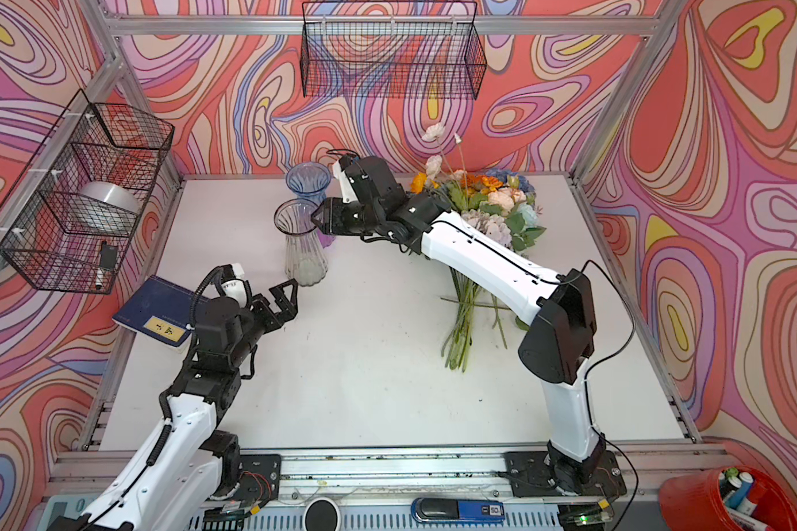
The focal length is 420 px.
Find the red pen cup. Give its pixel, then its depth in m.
(734, 503), 0.665 m
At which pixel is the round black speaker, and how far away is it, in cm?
(321, 518), 66.3 cm
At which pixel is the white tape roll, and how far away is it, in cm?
(108, 208), 71.2 cm
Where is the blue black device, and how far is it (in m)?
(427, 511), 0.665 m
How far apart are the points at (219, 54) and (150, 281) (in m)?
0.565
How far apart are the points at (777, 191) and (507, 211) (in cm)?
44.3
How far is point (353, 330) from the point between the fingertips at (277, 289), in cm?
20.8
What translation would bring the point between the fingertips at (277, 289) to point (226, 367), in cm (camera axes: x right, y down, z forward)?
-3.8, 8.3, -20.2
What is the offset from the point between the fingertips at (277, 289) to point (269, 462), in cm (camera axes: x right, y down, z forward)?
0.2, 29.5, -8.5
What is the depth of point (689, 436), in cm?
82.5
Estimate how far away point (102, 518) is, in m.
0.422
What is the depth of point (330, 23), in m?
0.904
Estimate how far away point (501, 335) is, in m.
0.890
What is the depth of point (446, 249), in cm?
57.9
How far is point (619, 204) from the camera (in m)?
1.096
